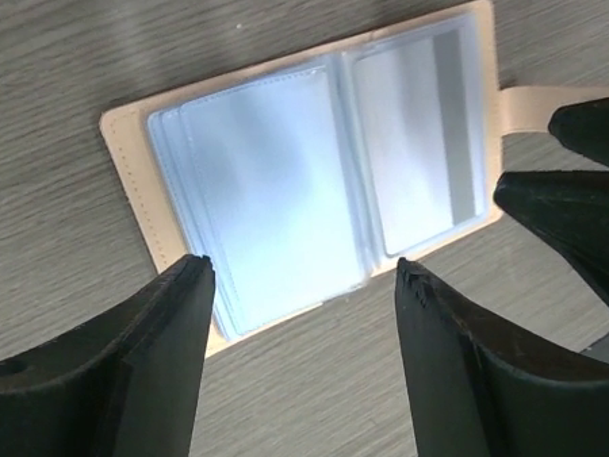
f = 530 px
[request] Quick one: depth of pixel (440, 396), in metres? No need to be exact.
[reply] Pixel (440, 396) sits about 0.10 metres away.
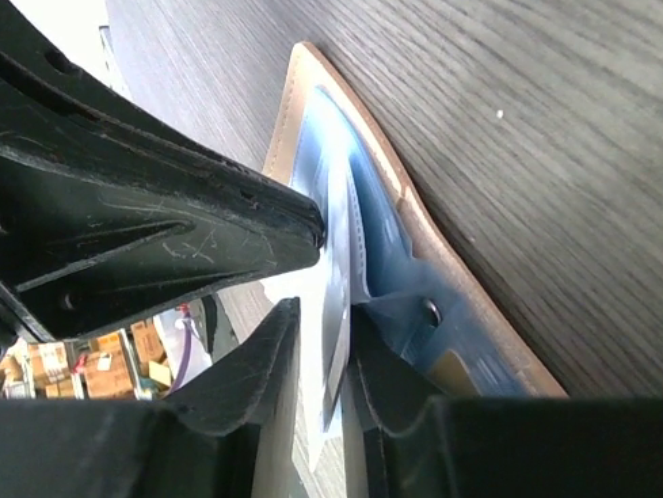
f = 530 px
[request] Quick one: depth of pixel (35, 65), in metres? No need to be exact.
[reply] Pixel (35, 65) sits about 0.12 metres away.
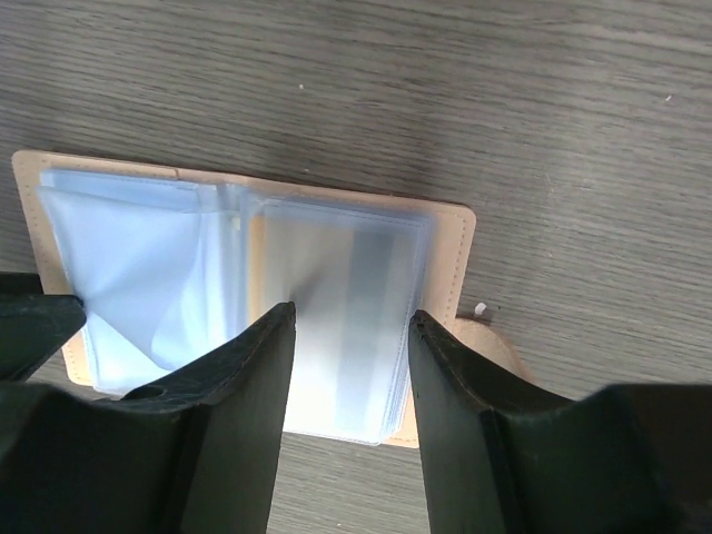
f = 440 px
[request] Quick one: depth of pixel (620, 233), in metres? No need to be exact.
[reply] Pixel (620, 233) sits about 0.14 metres away.
